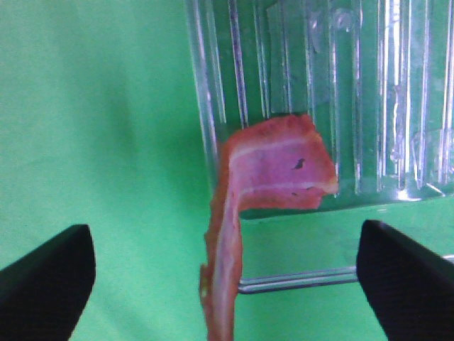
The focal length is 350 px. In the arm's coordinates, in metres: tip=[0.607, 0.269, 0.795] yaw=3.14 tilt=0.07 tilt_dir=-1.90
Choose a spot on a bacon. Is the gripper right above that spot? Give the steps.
Bacon: at (277, 163)
Going straight down, the gripper lands at: (225, 247)
Error right in the picture ≈ 0.027 m
Error up in the picture ≈ 0.012 m
Picture right, in the arm's axes = (cos(yaw), sin(yaw)) = (cos(3.14), sin(3.14)) = (-1.000, 0.002)
Picture up, in the arm's axes = (-sin(yaw), cos(yaw)) = (-0.002, -1.000)
Move = error right × picture right + error up × picture up = 0.027 × (-1.000, 0.002) + 0.012 × (-0.002, -1.000) = (-0.027, -0.012) m
Target = tip + move = (0.607, 0.269) + (-0.027, -0.012) = (0.580, 0.257) m
Distance to move = √((-0.027)² + (-0.012)²) = 0.030 m
Lined up (within 0.02 m)? 0.030 ≥ 0.02, so no
